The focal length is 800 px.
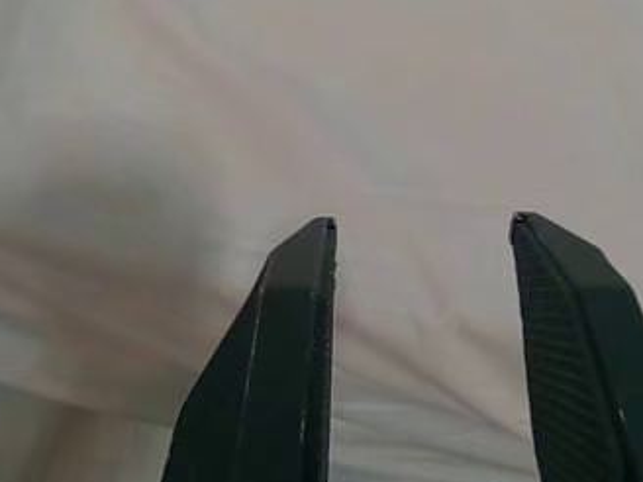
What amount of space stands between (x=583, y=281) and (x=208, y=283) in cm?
16.4

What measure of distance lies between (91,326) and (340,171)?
96 millimetres

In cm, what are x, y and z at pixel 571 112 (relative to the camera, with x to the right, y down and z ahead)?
(7.9, -4.1, 25.0)

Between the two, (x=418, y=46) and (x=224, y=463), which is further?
(x=418, y=46)

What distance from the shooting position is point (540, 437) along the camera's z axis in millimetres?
99

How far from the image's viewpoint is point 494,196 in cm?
24.2

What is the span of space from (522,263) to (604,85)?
16.1cm

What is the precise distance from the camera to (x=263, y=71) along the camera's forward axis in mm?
257

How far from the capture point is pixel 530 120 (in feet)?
0.82

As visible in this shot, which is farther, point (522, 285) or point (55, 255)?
point (55, 255)

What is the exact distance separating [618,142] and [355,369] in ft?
0.35

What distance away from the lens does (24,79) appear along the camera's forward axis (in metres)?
0.26

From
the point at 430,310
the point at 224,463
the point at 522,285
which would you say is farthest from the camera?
the point at 430,310

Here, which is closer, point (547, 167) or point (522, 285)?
point (522, 285)

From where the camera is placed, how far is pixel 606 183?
0.24m

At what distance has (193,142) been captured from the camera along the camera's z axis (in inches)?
9.84

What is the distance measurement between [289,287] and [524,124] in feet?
0.58

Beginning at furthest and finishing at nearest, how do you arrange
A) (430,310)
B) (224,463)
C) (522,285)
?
(430,310), (522,285), (224,463)

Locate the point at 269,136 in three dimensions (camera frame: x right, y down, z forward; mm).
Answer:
(-16, -33, 250)

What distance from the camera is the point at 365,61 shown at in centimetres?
25.7

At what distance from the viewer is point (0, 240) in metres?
0.25

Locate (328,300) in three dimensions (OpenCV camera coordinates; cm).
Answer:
(0.1, 0.7, 9.8)

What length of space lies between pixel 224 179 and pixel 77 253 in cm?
4.9
